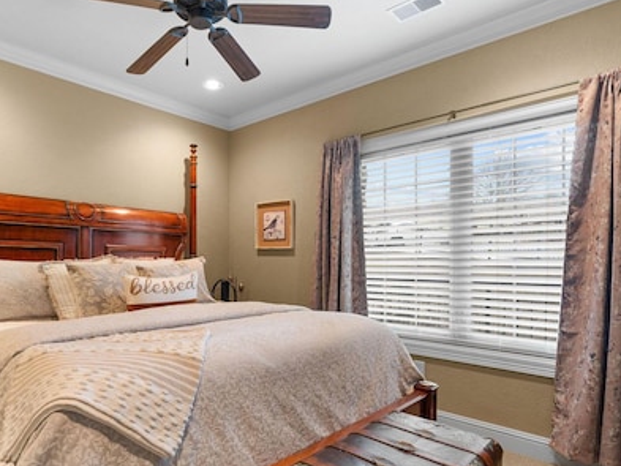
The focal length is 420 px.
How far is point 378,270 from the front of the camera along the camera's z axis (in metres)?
3.58

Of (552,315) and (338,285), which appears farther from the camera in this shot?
(338,285)

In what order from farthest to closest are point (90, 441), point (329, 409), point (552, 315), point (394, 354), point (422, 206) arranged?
1. point (422, 206)
2. point (552, 315)
3. point (394, 354)
4. point (329, 409)
5. point (90, 441)

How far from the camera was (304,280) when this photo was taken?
12.9 ft

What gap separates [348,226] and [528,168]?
1.25m

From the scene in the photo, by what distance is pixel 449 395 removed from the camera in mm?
3153

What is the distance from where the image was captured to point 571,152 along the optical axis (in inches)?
113

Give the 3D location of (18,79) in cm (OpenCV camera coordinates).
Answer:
(-218, -115, 292)

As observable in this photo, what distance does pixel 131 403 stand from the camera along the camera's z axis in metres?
1.08

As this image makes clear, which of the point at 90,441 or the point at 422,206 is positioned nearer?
the point at 90,441

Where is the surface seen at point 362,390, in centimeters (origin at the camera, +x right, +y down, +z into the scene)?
(23, 75, 201)

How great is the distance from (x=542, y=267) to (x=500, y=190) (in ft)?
1.84

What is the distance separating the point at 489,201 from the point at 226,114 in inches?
106

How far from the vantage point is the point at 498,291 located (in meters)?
3.03

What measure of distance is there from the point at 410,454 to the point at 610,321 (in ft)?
5.16

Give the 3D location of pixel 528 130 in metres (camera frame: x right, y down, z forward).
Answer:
(1.34, -0.63, 3.00)

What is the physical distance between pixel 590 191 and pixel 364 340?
1585 mm

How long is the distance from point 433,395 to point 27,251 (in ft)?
9.37

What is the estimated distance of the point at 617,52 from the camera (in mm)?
2721

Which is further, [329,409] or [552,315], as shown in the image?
[552,315]

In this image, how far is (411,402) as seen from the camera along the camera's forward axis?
2.26 m

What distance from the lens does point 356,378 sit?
1.99m

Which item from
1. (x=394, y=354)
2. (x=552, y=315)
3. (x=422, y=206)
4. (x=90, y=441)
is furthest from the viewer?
(x=422, y=206)
